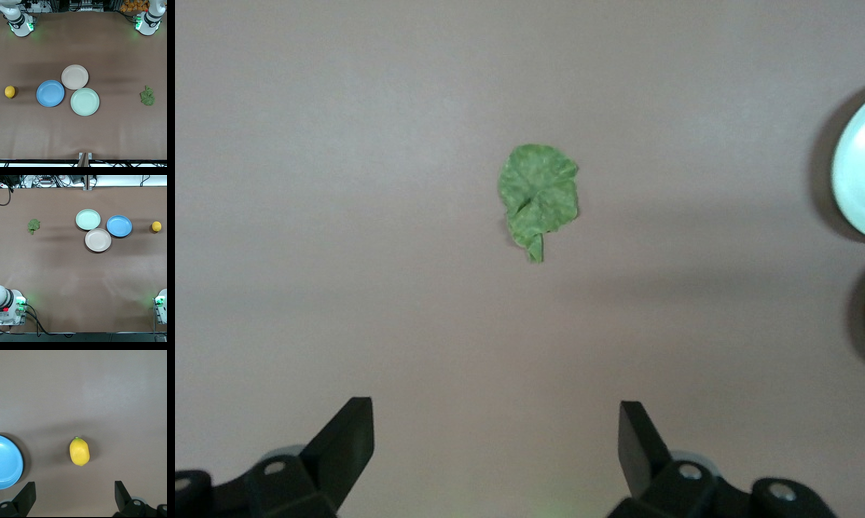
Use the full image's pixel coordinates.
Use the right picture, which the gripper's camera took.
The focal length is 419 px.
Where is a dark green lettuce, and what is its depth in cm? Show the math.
Pixel: (540, 203)
Edge pixels: (508, 229), (566, 156)
Apparent span = sqrt((566 - 508)^2 + (229 - 156)^2) = 93 px
Physical span: about 11.6 cm
Distance from the camera = focal length * physical span / apparent span = 419 * 11.6 / 93 = 52.3 cm
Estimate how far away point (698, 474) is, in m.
0.10
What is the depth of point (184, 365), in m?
0.61
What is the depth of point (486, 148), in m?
0.52
